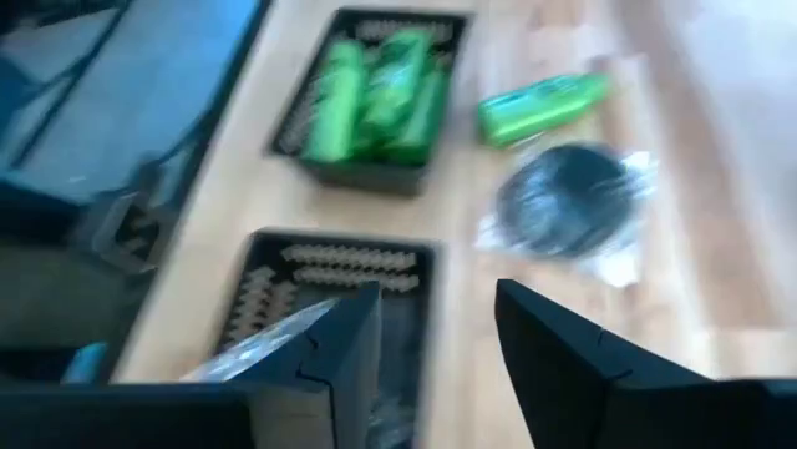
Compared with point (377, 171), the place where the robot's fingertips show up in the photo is lower.
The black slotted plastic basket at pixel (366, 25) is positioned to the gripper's left.
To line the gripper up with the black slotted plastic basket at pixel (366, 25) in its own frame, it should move 0.044 metres to the left and 0.093 metres up.
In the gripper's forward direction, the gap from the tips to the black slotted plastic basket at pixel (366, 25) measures 0.277 metres.
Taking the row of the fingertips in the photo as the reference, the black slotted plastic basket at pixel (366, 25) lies above it.
